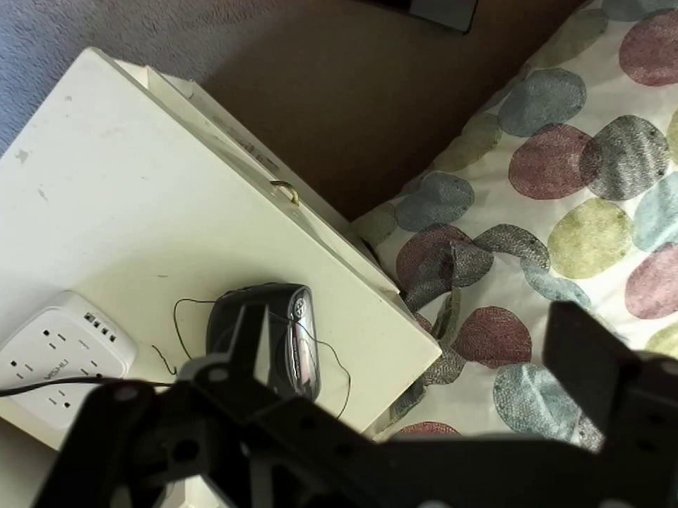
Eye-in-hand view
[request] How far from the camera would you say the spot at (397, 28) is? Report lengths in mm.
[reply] About 1087 millimetres.
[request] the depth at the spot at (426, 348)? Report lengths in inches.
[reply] About 22.1 inches.
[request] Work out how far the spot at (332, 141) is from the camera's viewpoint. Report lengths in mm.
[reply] Its depth is about 1137 millimetres.
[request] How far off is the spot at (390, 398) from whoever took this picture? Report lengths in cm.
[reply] I'd estimate 57.4 centimetres.
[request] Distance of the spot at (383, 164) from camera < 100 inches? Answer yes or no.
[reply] yes
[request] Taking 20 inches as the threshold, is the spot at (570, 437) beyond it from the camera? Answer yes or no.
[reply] yes
